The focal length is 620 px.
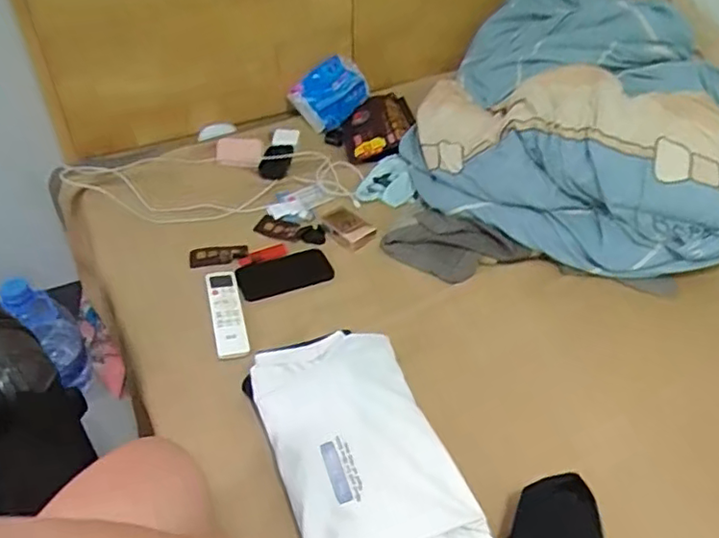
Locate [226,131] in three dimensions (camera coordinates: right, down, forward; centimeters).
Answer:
(-25.1, -26.1, 117.0)

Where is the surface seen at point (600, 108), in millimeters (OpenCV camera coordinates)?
(373, -250, 961)

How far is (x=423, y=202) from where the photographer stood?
107.7cm

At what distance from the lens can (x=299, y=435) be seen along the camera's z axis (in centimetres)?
70.9

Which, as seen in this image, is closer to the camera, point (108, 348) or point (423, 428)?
point (423, 428)

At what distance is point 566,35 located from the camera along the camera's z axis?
1.10 meters

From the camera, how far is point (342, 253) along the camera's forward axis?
3.203ft

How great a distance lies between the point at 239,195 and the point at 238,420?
48.4cm

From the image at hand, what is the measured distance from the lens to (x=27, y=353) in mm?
744

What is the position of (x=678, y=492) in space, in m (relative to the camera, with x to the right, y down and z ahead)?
(0.373, 0.262, 0.725)

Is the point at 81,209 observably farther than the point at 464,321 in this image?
Yes

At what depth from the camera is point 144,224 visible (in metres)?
1.03

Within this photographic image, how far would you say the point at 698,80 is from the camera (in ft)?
3.38

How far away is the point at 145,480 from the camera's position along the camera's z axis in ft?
1.75

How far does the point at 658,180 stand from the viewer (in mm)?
927

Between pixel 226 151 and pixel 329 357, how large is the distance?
53.8cm

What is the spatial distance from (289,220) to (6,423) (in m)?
0.51

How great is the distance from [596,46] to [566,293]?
1.525 ft

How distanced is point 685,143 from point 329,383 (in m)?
0.64

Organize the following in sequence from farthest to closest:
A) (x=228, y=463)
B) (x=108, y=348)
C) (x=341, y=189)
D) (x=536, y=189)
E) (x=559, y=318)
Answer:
(x=108, y=348)
(x=341, y=189)
(x=536, y=189)
(x=559, y=318)
(x=228, y=463)

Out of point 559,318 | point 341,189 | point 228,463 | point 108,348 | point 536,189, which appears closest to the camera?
point 228,463
